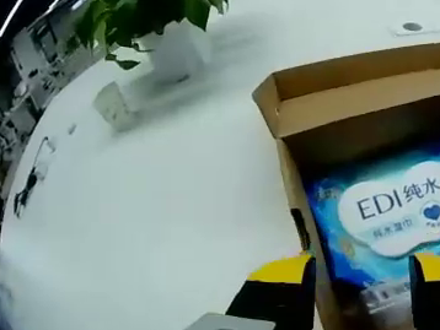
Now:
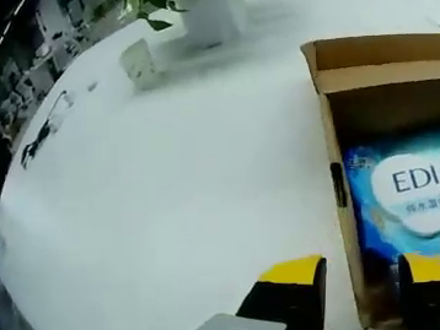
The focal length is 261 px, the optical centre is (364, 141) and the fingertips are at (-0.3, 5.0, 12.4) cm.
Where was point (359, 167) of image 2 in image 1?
[325, 198]
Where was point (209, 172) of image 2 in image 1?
[188, 211]
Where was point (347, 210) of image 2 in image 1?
[312, 249]
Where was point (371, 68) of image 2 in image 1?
[332, 93]
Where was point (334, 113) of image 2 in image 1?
[294, 152]
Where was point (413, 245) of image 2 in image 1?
[385, 267]
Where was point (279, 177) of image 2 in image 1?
[247, 209]
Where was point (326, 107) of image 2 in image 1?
[283, 150]
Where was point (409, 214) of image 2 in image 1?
[376, 239]
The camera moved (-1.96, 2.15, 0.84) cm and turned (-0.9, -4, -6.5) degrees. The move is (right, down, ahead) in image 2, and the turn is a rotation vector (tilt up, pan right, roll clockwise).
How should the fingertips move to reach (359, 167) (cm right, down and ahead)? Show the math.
Match in image 1: (325, 198)
Lens distortion: small
Corrected for the turn = (325, 198) rotated by (0.9, 4, 6.5) degrees = (338, 190)
Parallax in y = 190 - 167 = 23 px
Pixels from centre = 190 - 141 = 49 px
Depth = (focal length · move down - pixels from centre · move ahead) / parallax = (261 · 2.15 - 49 · 0.84) / 23 = (561.15 - 41.16) / 23 = 519.99 / 23 = 22.6 cm
Right of the camera = (x - centre x) · depth / focal length = (359 - 364) · 22.6 / 261 = -0.4 cm
Down from the camera = (y - centre y) · depth / focal length = (167 - 141) · 22.6 / 261 = 2.3 cm
Offset = (right, down, depth) - fingertips = (-0.4, 2.3, 22.6) - (-0.3, 5.0, 12.4) = (-0.1, -2.7, 10.2) cm
Would closing now pinch that exact spot? no
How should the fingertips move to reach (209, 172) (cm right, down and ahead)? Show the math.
Match in image 1: (188, 211)
Lens distortion: too large to triangulate
Estimated depth ≈ 24.7 cm
Right of the camera ≈ -16.9 cm
Down from the camera ≈ 3.3 cm
Offset = (right, down, depth) - fingertips = (-16.9, 3.3, 24.7) - (-0.3, 5.0, 12.4) = (-16.6, -1.7, 12.3) cm
Would closing now pinch that exact spot? no
